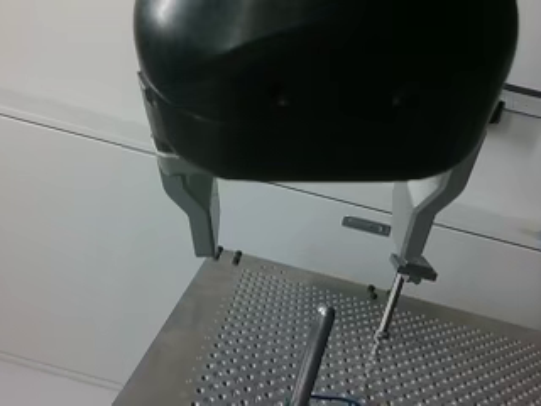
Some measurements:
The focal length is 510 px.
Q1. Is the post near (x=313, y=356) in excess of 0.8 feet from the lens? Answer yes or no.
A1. yes

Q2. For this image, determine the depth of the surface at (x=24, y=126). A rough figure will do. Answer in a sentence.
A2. It's about 4 feet away.

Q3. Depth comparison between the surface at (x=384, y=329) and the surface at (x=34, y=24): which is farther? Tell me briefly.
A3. The surface at (x=34, y=24), I'd say.

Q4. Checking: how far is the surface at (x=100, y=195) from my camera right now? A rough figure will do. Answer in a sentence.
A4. I'd estimate 4 feet.

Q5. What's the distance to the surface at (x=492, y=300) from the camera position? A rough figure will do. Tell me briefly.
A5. Roughly 4 feet from the viewpoint.

